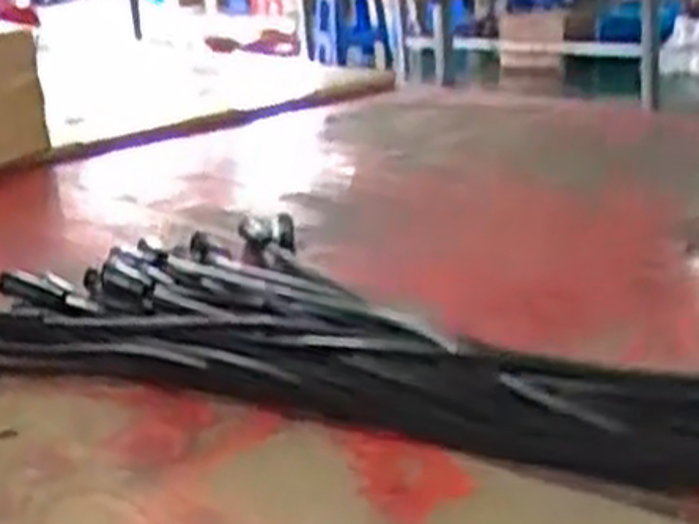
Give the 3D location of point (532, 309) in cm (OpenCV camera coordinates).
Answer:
(14.6, 3.8, 97.6)

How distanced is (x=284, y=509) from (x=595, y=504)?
0.551 feet

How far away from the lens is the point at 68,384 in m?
0.88

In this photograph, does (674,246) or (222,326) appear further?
(674,246)

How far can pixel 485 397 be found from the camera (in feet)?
2.38

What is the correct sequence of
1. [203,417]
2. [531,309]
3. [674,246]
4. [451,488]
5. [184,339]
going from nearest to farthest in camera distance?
[451,488], [203,417], [184,339], [531,309], [674,246]

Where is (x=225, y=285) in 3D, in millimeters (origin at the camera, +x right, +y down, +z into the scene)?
(-103, 20, 985)

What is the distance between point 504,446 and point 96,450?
25.4 centimetres

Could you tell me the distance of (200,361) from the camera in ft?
2.74

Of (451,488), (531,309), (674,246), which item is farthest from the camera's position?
(674,246)

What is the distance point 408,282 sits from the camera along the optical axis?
104.3cm

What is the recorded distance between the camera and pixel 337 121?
6.473 feet

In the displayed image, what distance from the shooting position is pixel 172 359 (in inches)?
33.24

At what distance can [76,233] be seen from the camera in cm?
142.9

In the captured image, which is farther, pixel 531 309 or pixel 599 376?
pixel 531 309

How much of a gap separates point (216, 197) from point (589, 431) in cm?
85.1

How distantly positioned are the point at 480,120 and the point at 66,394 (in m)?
0.91

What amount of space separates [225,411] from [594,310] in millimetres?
359

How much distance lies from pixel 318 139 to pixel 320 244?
832mm

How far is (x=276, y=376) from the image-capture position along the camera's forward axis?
0.80 meters

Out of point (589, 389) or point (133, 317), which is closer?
point (589, 389)

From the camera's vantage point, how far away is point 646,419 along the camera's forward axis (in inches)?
26.44

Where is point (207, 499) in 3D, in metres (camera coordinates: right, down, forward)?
(-0.082, 0.137, 0.681)
